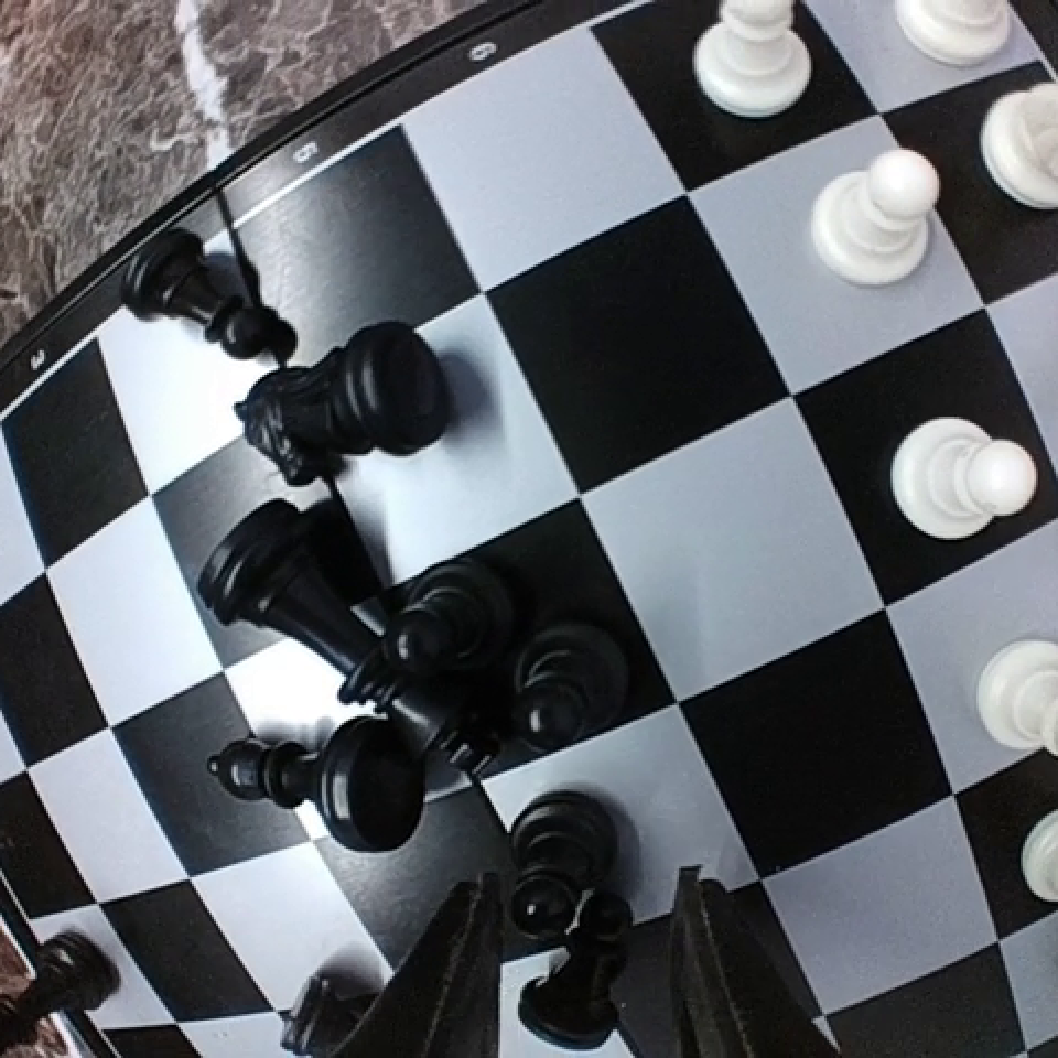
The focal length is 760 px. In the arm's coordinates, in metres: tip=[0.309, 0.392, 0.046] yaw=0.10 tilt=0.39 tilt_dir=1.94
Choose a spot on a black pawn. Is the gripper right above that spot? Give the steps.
Black pawn: pixel (78, 979)
Where the gripper would land: (586, 913)
Error right in the image ≈ -0.110 m
Error up in the image ≈ -0.044 m
Image right, in the arm's axes = (cos(yaw), sin(yaw)) = (cos(0.10), sin(0.10)) = (0.995, 0.100)
Image up, in the arm's axes = (-sin(yaw), cos(yaw)) = (-0.100, 0.995)
Move = error right × image right + error up × image up = -0.110 × (0.995, 0.100) + (-0.044) × (-0.100, 0.995) = (-0.105, -0.055) m
New position = tip + move = (0.309, 0.392) + (-0.105, -0.055) = (0.204, 0.337) m
Length of the move = √((-0.105)² + (-0.055)²) = 0.119 m
Lined up (within 0.02 m)? 0.119 ≥ 0.02, so no
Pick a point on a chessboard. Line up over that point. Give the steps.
Chessboard: pixel (684, 406)
Where the gripper would land: (586, 913)
Error right in the image ≈ 0.013 m
Error up in the image ≈ 0.068 m
Image right, in the arm's axes = (cos(yaw), sin(yaw)) = (cos(0.10), sin(0.10)) = (0.995, 0.100)
Image up, in the arm's axes = (-sin(yaw), cos(yaw)) = (-0.100, 0.995)
Move = error right × image right + error up × image up = 0.013 × (0.995, 0.100) + 0.068 × (-0.100, 0.995) = (0.006, 0.069) m
New position = tip + move = (0.309, 0.392) + (0.006, 0.069) = (0.315, 0.461) m
Length of the move = √(0.006² + 0.069²) = 0.069 m
Lined up to begin with (within 0.02 m)? 0.069 ≥ 0.02, so no
